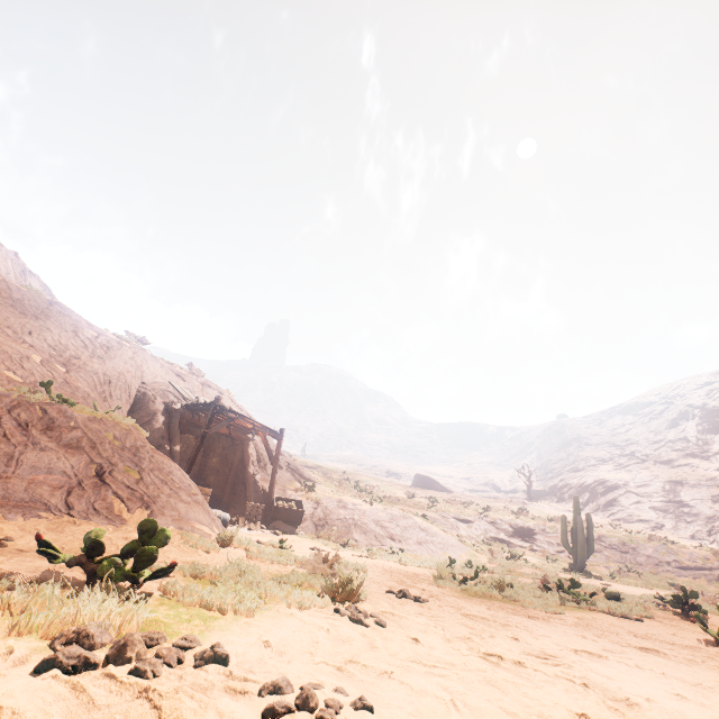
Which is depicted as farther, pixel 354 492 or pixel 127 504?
pixel 354 492

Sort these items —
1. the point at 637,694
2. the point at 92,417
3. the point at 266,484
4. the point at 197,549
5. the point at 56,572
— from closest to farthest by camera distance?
1. the point at 637,694
2. the point at 56,572
3. the point at 197,549
4. the point at 92,417
5. the point at 266,484

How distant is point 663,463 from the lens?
57656 millimetres

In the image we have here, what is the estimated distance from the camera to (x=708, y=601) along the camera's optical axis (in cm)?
1427

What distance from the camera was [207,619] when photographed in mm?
2812

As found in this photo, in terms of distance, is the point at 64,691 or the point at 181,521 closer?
the point at 64,691

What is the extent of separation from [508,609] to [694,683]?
2.80 meters

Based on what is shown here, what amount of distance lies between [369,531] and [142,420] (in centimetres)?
1135

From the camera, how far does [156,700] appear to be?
61.8 inches

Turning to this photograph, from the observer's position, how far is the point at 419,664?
258cm

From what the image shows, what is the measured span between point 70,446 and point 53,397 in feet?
6.07

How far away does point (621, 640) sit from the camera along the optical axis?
15.0 ft

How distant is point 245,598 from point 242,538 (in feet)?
24.9

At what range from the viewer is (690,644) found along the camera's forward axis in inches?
201

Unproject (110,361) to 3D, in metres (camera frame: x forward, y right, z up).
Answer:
(15.41, -10.67, -0.07)

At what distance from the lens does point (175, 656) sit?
6.53 feet

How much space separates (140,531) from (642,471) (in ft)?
235

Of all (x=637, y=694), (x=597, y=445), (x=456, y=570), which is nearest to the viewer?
(x=637, y=694)

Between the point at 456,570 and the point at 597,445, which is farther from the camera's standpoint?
the point at 597,445

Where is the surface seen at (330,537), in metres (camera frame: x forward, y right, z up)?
(16.70, -1.33, -8.27)

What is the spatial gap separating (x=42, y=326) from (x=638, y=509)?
59.6 meters

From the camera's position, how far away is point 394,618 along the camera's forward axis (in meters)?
3.94

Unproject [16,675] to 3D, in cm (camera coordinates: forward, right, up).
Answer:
(161, -154, -142)
